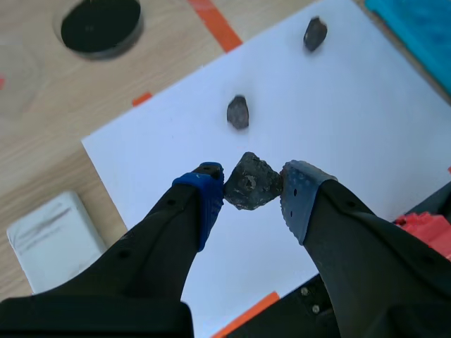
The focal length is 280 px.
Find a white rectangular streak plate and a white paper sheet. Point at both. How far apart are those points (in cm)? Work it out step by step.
White rectangular streak plate: at (53, 240), depth ≈ 22.2 cm
White paper sheet: at (352, 127), depth ≈ 24.3 cm
Gap across the image ≈ 26.8 cm
Depth gap = 24.3 − 22.2 = 2.1 cm
Straight-line distance = √(gap across the image² + depth gap²) = √(26.8² + 2.1²) = 26.9 cm
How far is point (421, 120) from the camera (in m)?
0.242
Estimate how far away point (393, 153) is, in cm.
23.7
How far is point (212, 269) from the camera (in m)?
0.224
